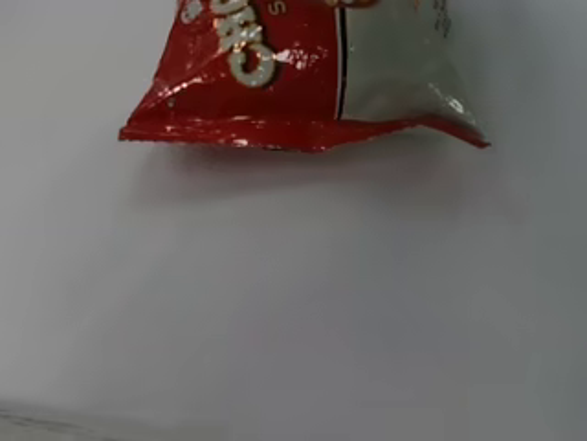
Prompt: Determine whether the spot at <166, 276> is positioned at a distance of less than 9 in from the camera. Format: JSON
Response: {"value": true}

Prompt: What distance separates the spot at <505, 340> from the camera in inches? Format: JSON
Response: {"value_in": 5.5}

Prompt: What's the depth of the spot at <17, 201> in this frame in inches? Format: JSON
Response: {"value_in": 6.3}

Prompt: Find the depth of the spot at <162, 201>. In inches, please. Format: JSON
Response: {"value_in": 6.3}

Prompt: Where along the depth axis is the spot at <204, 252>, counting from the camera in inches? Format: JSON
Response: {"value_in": 6.0}

